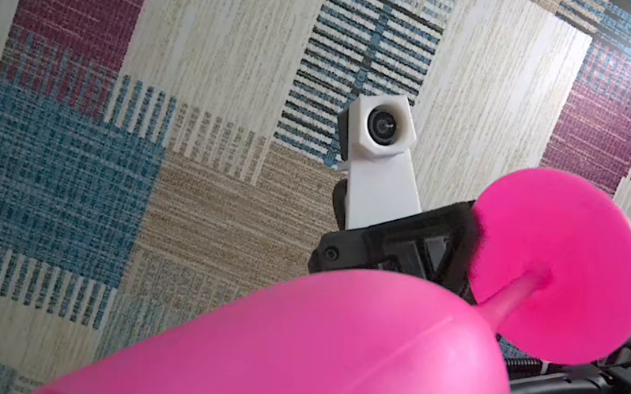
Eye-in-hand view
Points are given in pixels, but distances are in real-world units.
point (576, 303) to point (417, 229) dist - 9.1 centimeters.
point (600, 278) to point (205, 25) dist - 62.9 centimeters.
point (532, 83) to point (363, 171) dist - 50.5 centimeters.
point (576, 303) camera distance - 19.7 centimeters.
